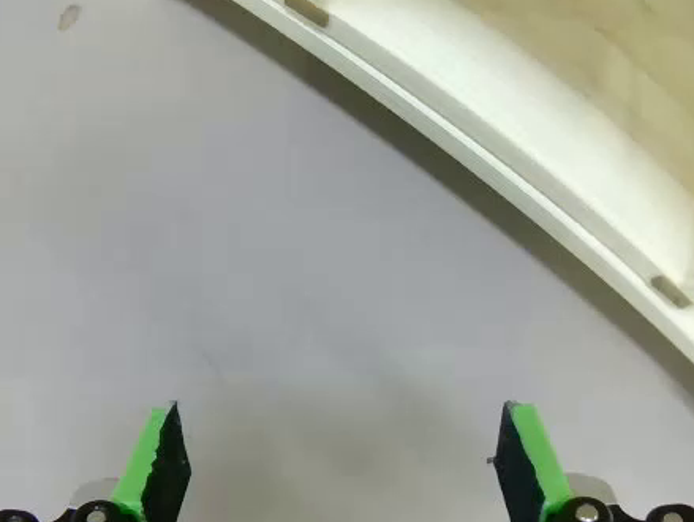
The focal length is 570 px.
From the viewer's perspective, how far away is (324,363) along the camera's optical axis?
25.1 cm

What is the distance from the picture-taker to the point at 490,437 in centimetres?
25.9

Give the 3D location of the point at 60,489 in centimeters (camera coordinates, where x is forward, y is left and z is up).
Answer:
(22.2, 12.9, -10.4)

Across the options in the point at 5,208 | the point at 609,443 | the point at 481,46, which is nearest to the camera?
the point at 481,46

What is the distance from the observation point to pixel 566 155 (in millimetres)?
210

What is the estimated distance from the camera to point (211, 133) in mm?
258

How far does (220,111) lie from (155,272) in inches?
3.22

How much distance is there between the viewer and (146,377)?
237 millimetres

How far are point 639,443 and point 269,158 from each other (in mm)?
243

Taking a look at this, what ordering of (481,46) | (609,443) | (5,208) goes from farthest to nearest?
(609,443), (5,208), (481,46)

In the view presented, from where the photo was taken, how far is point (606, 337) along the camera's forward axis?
0.275 m

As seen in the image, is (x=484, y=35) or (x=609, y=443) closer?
(x=484, y=35)

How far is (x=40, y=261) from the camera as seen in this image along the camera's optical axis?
0.776ft

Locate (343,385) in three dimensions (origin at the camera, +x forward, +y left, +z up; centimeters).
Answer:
(25.1, 0.1, -5.5)

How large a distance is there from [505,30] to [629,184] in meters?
0.080

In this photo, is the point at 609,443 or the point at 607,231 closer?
the point at 607,231

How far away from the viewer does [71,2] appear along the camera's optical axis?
25.7cm

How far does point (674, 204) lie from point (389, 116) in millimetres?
140

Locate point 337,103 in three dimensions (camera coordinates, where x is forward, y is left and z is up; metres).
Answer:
(0.270, 0.004, 0.076)

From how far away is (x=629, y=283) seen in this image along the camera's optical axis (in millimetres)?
226

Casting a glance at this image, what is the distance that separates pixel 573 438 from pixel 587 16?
0.663ft

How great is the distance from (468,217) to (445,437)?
0.345ft

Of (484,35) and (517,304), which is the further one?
(517,304)
